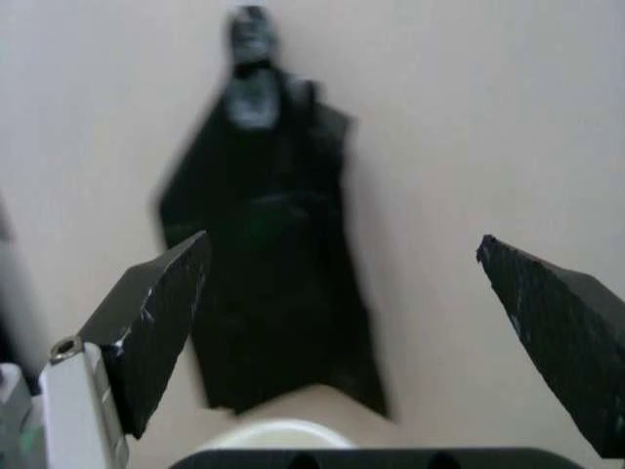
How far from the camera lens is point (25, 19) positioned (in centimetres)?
52.1

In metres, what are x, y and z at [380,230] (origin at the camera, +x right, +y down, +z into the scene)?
(0.097, -0.005, 0.435)

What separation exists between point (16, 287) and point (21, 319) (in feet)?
0.254

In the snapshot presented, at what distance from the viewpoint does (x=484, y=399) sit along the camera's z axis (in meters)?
0.443

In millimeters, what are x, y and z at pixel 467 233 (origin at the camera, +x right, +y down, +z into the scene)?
(203, -2, 405)

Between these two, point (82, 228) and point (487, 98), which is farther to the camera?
point (82, 228)

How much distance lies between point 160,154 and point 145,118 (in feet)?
0.154

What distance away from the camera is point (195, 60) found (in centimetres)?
45.5

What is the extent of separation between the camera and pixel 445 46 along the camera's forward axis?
1.209ft

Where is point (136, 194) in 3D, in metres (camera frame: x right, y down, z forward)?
(-0.292, -0.051, 0.533)

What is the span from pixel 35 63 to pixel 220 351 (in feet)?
1.591

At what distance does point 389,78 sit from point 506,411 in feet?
1.239

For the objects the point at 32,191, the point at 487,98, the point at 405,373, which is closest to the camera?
the point at 487,98

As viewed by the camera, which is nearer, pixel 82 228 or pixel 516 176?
pixel 516 176

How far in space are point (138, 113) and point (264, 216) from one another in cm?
26.0

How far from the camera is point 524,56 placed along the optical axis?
350 millimetres

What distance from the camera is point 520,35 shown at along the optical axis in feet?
1.137

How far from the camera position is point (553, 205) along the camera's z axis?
1.221ft

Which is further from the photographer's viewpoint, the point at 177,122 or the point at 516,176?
the point at 177,122

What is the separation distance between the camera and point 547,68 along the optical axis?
0.346 m

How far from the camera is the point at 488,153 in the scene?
38.0 cm

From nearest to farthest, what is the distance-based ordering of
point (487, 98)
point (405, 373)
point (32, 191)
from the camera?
point (487, 98) → point (405, 373) → point (32, 191)

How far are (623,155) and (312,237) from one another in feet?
1.150
